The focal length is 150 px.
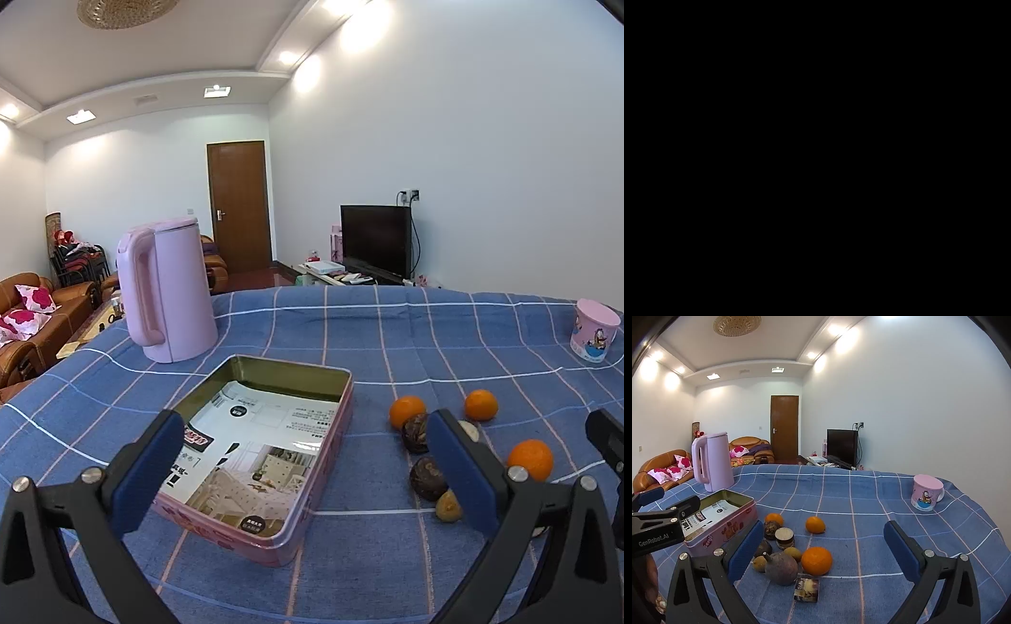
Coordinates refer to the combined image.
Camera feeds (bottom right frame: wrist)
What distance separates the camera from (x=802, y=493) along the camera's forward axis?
1.514 feet

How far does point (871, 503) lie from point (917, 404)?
43.15 inches

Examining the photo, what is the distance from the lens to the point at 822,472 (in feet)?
1.676

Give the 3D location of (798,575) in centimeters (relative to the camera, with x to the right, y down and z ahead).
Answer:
(-3.7, 14.6, 18.3)

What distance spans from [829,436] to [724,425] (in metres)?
3.356

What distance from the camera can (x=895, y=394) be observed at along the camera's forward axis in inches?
44.24

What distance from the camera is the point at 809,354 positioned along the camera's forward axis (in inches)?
95.18

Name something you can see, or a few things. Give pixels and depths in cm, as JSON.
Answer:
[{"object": "pink lidded mug", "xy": [927, 492], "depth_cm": 33.1}, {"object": "small wrapped packet", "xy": [806, 589], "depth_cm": 13.6}]

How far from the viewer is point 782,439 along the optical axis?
428.4 centimetres

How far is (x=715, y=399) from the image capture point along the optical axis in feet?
9.729

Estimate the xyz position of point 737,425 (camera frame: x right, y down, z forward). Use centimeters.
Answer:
(-252.1, -157.2, 353.7)

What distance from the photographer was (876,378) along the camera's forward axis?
1.283 meters

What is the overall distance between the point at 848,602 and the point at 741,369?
4.526m

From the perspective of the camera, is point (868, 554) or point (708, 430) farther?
point (708, 430)

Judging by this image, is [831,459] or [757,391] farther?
[757,391]

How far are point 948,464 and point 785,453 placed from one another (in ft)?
14.086

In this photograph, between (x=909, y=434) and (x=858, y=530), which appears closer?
(x=858, y=530)

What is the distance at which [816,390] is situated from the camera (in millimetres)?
2886
